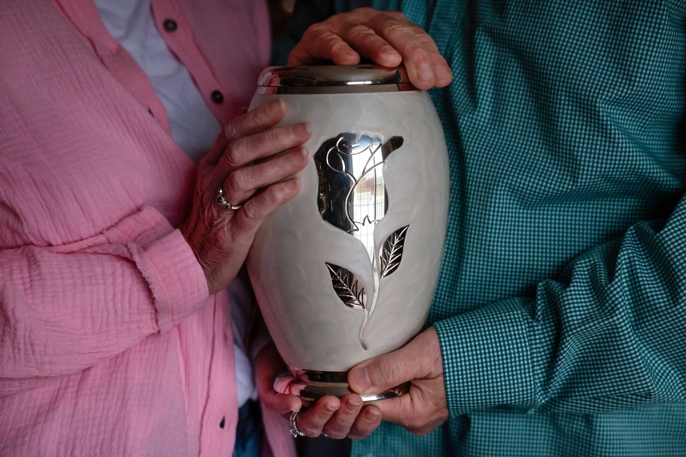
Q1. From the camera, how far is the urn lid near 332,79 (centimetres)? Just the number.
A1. 55.0

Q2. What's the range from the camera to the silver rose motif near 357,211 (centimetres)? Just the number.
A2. 54.7

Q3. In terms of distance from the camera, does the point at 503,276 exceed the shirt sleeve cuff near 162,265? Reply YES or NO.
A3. YES

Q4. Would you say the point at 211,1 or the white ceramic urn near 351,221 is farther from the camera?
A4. point at 211,1

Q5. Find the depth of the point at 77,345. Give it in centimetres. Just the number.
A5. 58.2

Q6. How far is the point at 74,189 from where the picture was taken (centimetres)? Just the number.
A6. 59.6

